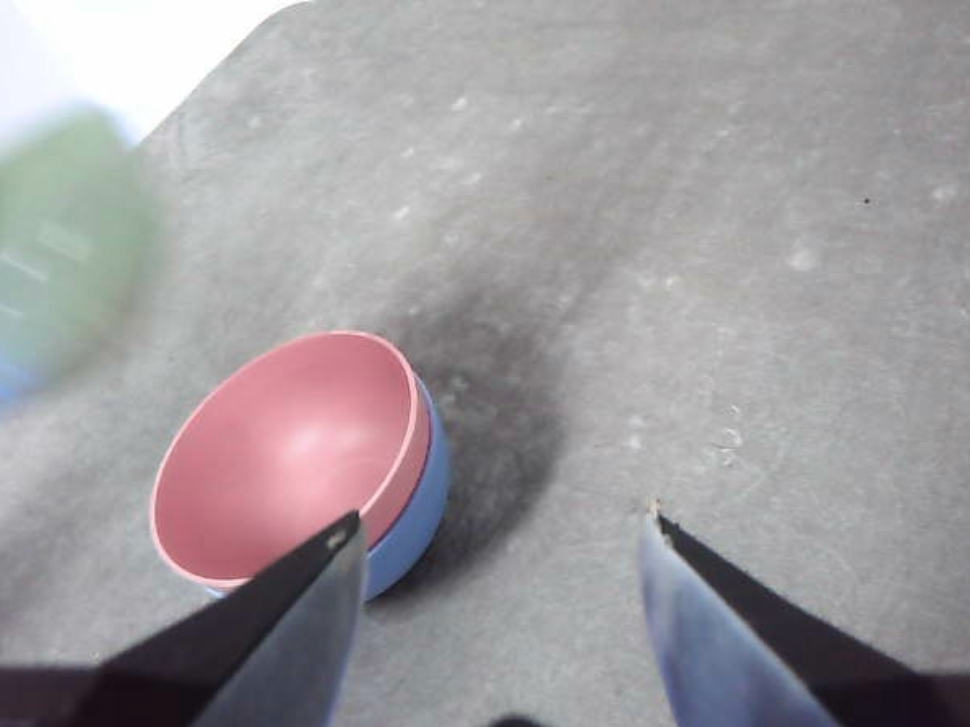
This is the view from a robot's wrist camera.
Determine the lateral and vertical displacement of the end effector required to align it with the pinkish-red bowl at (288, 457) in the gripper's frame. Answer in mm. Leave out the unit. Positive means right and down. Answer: [-128, 125]
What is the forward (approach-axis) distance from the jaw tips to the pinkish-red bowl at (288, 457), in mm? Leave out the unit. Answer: 279
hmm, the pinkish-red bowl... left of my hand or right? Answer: left
